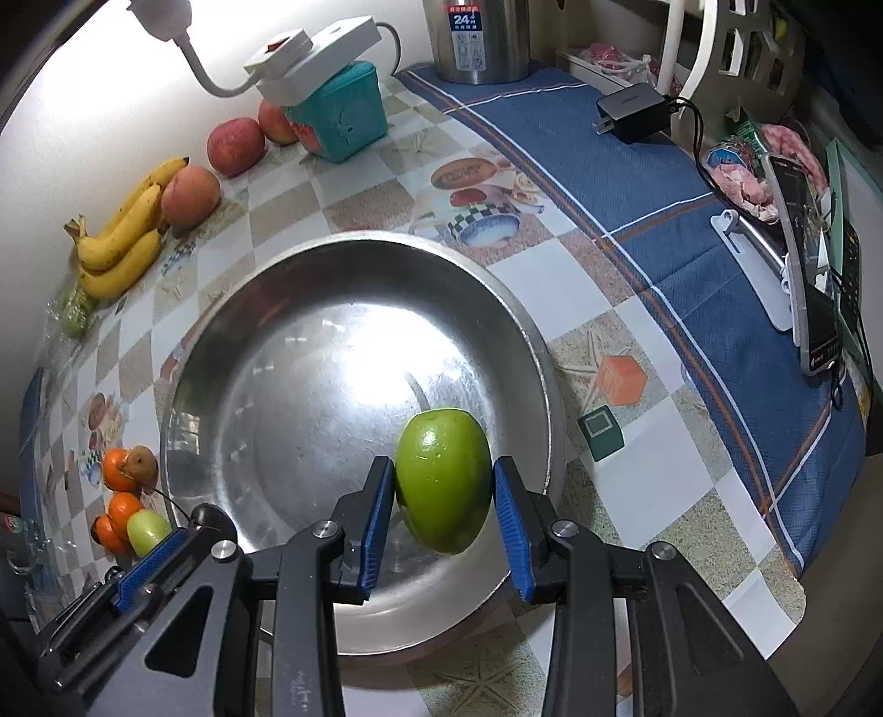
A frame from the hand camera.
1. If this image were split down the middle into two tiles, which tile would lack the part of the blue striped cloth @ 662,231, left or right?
left
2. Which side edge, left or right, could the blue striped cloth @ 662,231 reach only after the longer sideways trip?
left
